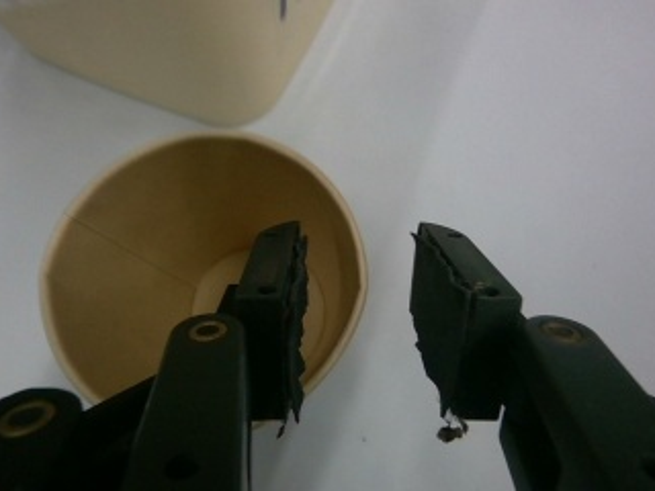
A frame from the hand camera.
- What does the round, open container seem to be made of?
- It seems to be made of paper or thin card, with a visible seam running down its inside.
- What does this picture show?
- It shows an open black gripper above a whitish surface, with one jaw overlapping an empty tan paper cup-like container and a beige object partly in view behind it.
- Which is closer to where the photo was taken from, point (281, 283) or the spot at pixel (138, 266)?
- Point (281, 283)
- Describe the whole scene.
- A black two-fingered gripper reaches in from the bottom of the picture with its jaws open, over a plain whitish surface. Its left jaw is in front of an empty, tan round container, and part of another pale beige object is visible at the top left. The pads on the jaws look ragged, and a small dark scrap hangs from the right one.
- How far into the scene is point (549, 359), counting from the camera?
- Roughly 2.5 in
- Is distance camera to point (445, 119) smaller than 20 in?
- Yes
